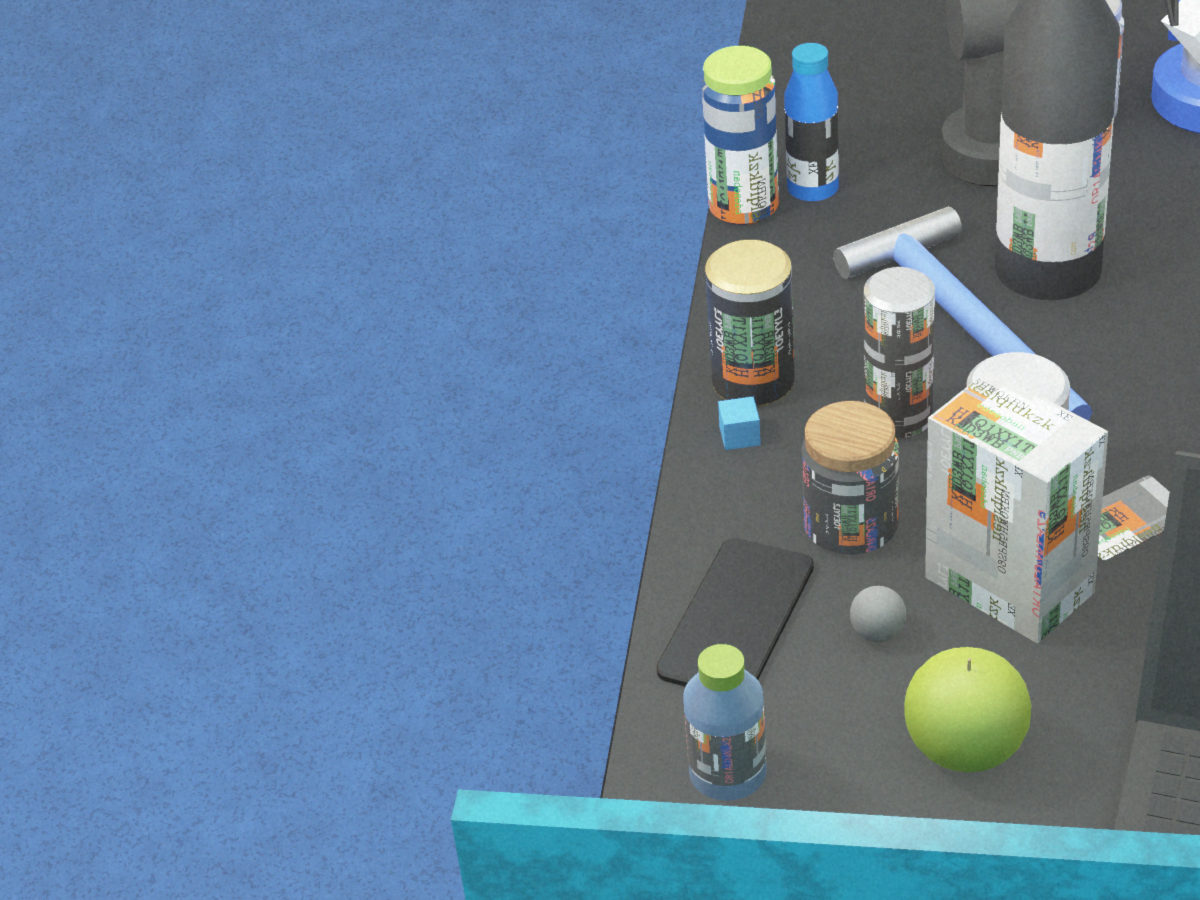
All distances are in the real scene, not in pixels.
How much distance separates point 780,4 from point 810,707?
3.009 feet

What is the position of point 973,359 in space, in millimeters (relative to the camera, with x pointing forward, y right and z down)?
(1952, 300, -73)

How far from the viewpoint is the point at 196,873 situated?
2.448 metres

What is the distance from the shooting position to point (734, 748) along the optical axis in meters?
1.599

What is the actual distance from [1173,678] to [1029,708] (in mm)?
103

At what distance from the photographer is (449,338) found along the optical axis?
305.6 centimetres

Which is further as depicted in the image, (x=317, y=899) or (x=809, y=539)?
(x=317, y=899)

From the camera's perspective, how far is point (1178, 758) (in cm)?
161.3

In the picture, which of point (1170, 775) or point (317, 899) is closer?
point (1170, 775)

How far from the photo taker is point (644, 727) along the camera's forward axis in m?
1.687

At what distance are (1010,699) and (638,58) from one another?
2.053 metres

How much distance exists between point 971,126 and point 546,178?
1253mm

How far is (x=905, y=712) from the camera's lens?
1.625m

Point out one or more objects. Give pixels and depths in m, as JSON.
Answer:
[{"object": "block", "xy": [739, 423], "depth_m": 1.877}, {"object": "bottle", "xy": [725, 726], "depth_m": 1.583}]

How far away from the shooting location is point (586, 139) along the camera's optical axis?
3.359 metres

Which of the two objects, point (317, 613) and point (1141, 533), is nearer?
point (1141, 533)

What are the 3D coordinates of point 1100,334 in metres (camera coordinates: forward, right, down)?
(1.963, 0.404, -0.093)

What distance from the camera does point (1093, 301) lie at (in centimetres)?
199.5
